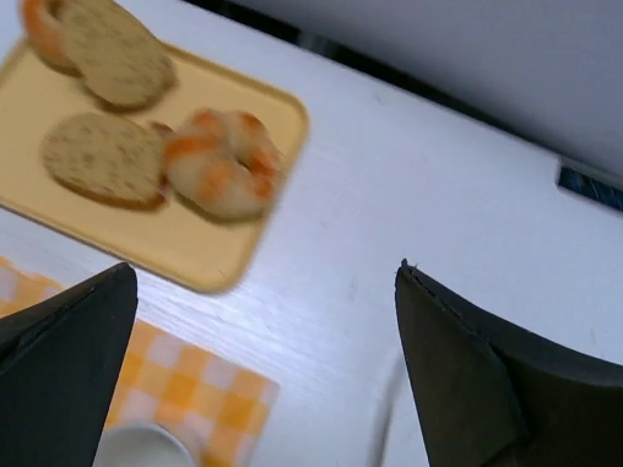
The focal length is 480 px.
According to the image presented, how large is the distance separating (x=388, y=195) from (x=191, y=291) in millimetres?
213

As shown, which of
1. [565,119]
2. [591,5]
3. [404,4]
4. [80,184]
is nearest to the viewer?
[591,5]

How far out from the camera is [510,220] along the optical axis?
0.50m

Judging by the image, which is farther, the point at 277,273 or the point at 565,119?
the point at 565,119

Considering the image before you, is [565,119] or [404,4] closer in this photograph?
[404,4]

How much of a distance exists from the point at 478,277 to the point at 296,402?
0.21m

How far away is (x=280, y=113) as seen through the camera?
49.2 cm

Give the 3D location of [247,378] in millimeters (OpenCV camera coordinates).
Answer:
(-55, 123, 408)

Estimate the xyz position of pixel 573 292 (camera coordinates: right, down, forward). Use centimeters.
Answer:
(25.6, 5.8, 48.3)

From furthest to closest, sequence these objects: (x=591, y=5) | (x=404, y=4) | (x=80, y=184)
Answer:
(x=404, y=4), (x=80, y=184), (x=591, y=5)

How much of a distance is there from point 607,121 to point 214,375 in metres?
0.43

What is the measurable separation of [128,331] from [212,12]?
482mm

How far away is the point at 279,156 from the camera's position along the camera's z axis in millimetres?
466

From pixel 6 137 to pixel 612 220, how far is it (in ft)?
2.03

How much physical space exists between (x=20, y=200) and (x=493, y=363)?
1.509ft

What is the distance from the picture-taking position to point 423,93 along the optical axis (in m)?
0.54

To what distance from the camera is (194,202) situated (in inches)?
16.82

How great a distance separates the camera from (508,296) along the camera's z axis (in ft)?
1.55

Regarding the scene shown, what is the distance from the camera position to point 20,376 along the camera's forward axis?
0.271 feet

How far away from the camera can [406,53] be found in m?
0.51

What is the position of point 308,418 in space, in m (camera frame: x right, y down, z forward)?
(-0.003, 0.158, 0.412)

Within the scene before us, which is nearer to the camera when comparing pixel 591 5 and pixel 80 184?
pixel 591 5

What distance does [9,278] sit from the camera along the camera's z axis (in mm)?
395
